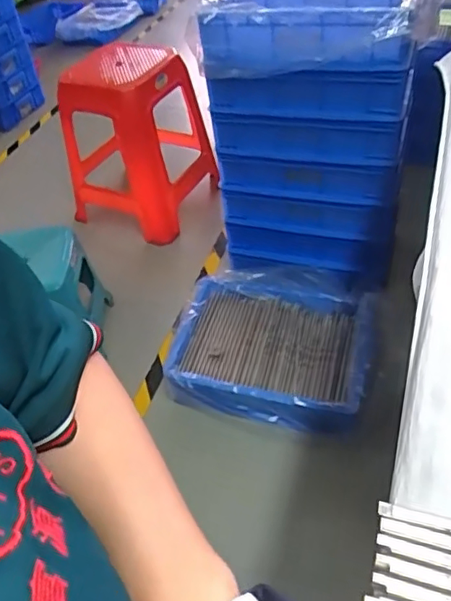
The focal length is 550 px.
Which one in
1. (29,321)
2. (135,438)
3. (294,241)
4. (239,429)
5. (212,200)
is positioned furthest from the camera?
(212,200)

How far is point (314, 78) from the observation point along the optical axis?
3.443 ft

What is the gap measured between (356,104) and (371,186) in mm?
191

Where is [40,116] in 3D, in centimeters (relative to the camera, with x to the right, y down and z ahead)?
(-83.7, -83.2, 238.8)

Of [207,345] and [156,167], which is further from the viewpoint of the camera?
[156,167]

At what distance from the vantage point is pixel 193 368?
1252mm

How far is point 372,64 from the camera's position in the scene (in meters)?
0.992

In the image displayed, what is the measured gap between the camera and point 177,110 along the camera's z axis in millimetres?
2566

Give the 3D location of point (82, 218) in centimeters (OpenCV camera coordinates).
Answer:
(-48.5, -27.9, 183.5)

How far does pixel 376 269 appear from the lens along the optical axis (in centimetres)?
131.2

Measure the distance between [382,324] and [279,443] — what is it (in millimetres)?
351

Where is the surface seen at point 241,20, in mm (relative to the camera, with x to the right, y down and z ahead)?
(32, -555, 1042)

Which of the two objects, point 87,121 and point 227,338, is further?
point 87,121

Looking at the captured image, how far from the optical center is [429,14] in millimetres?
1007

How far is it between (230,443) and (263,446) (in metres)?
0.072

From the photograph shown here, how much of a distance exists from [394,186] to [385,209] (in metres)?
0.058

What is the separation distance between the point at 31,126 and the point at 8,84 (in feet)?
0.662

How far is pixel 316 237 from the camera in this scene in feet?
4.360

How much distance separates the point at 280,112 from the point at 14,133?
1594 mm

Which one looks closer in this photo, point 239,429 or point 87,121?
point 239,429

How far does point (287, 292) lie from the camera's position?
133.8 centimetres

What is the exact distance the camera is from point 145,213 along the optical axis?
5.299 feet

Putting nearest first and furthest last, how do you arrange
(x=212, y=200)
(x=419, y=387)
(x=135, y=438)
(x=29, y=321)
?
(x=29, y=321), (x=135, y=438), (x=419, y=387), (x=212, y=200)
